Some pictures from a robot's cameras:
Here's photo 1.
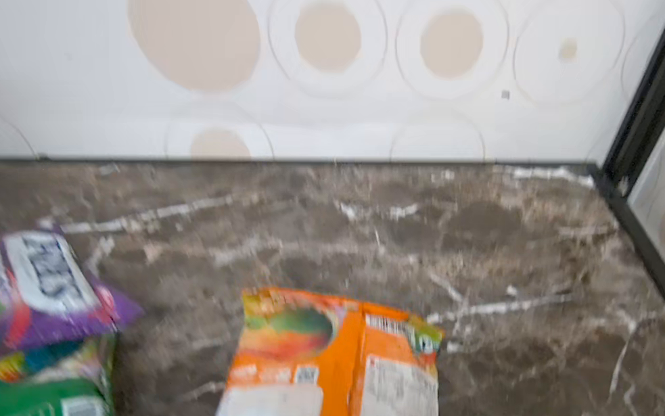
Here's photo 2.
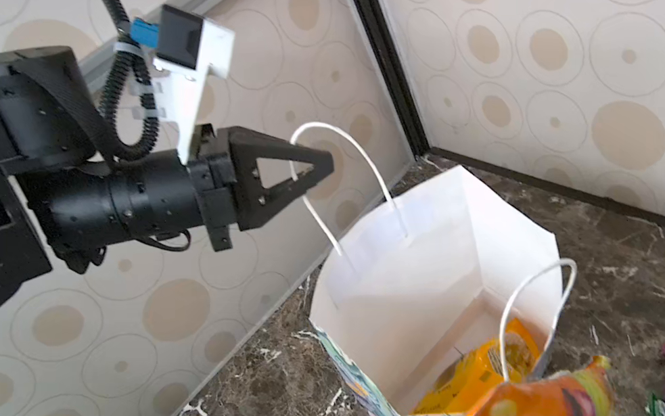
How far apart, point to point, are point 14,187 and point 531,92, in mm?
636 mm.

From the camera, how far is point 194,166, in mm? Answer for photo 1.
452 mm.

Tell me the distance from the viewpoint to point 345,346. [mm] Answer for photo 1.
257 mm.

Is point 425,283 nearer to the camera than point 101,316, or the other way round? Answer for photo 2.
Point 425,283.

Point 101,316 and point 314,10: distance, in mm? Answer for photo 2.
556 mm.

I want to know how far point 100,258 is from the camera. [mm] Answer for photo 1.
369 mm.

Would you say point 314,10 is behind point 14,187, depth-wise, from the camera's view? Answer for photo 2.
Yep.

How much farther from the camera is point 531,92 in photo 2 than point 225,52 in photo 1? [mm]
242 mm.

